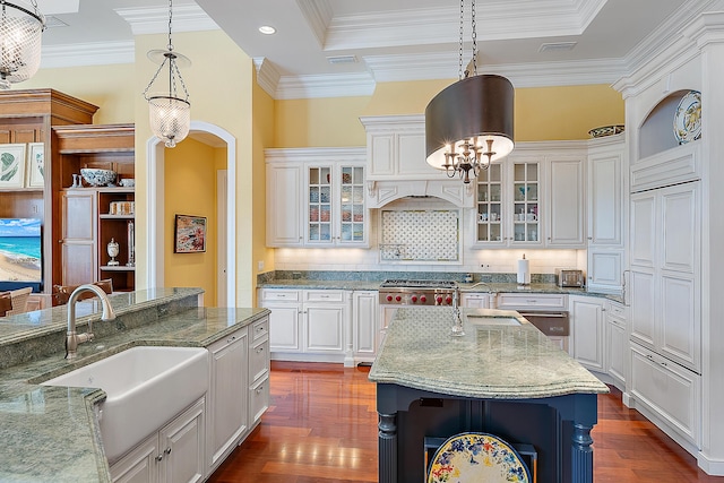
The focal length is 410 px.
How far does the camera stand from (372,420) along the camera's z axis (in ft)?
11.2

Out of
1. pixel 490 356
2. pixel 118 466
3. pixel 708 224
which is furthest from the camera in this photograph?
pixel 708 224

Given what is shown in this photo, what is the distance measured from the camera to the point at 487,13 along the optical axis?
13.9 ft

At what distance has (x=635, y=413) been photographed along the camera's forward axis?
357cm

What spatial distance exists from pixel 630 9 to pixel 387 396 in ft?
13.2

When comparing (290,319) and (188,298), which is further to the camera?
(290,319)

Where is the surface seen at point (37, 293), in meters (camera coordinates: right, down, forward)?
(-4.04, 0.65, 5.09)

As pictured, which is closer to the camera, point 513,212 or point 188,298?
point 188,298

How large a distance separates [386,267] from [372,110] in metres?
1.99

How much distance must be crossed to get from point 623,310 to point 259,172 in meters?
4.19

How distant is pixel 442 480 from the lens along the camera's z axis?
72.4 inches

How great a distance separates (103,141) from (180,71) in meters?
1.31

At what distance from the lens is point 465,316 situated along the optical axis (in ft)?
9.87

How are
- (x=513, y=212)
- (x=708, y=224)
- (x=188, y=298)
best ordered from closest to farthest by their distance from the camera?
(x=708, y=224)
(x=188, y=298)
(x=513, y=212)

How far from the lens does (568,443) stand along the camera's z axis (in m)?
1.94

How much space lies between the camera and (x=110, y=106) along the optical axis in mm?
5531

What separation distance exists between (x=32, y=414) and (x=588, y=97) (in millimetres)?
5723

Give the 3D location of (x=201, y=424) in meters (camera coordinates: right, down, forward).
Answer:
(-0.93, 1.06, 2.37)

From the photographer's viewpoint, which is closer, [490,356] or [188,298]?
[490,356]

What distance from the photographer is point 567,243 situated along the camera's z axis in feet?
15.4

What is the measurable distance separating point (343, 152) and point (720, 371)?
160 inches

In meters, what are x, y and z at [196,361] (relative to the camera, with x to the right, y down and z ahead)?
(-0.87, 0.63, 2.14)

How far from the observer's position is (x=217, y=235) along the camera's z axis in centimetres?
647
